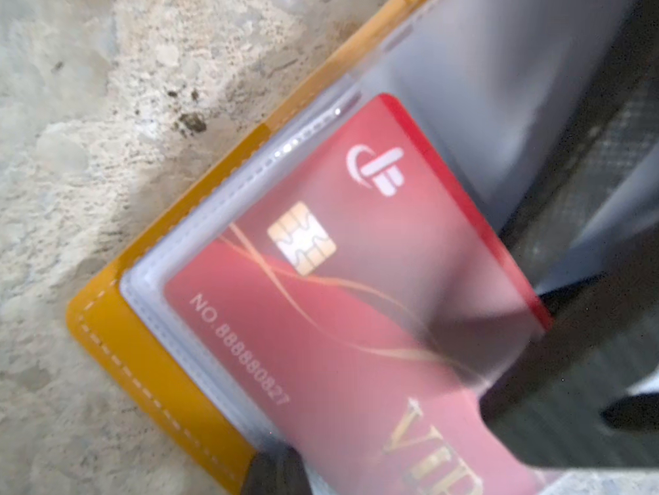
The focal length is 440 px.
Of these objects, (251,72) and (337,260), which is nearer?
(337,260)

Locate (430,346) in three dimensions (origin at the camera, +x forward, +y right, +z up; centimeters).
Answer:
(8.6, 1.8, -1.7)

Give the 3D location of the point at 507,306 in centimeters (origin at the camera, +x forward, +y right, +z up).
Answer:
(8.7, 3.2, -1.0)

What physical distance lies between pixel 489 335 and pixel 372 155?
39 mm

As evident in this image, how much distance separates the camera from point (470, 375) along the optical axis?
89 millimetres

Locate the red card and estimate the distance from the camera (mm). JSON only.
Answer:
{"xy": [346, 313], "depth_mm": 83}

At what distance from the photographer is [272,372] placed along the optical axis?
84 millimetres

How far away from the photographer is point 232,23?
3.90 inches

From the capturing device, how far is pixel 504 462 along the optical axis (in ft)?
0.310

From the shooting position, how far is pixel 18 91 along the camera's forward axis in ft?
0.270

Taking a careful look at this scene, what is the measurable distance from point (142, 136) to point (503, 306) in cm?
8.0

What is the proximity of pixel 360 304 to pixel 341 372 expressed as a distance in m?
0.013

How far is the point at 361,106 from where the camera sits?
7.5cm

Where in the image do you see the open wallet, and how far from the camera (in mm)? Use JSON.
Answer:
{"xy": [156, 389], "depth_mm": 88}

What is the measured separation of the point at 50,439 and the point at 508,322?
9.3cm

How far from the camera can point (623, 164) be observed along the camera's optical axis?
0.080 meters

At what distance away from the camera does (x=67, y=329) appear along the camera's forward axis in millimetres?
86
